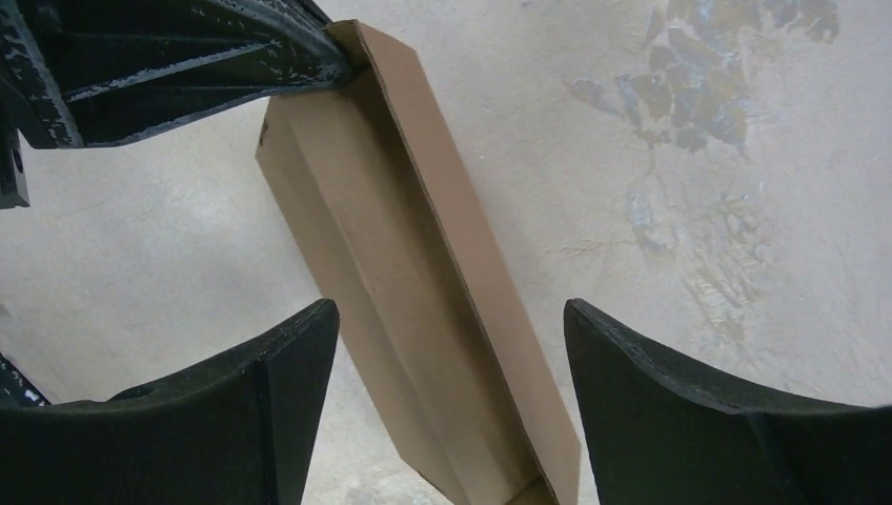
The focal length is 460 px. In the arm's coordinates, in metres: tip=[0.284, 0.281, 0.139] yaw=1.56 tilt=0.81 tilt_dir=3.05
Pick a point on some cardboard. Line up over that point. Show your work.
Cardboard: at (358, 153)
Where the gripper would land: (446, 296)
Offset right in the picture ≈ -0.032 m
Offset up in the picture ≈ 0.052 m
Picture right, in the arm's axes = (cos(yaw), sin(yaw)) = (cos(1.56), sin(1.56)) = (0.011, 1.000)
Picture up, in the arm's axes = (-sin(yaw), cos(yaw)) = (-1.000, 0.011)
Move = offset right × picture right + offset up × picture up = -0.032 × (0.011, 1.000) + 0.052 × (-1.000, 0.011) = (-0.052, -0.031) m
New position = tip + move = (0.284, 0.281) + (-0.052, -0.031) = (0.232, 0.250) m
Distance to move = √((-0.052)² + (-0.031)²) = 0.061 m
Lined up already (within 0.02 m)? 0.061 ≥ 0.02, so no
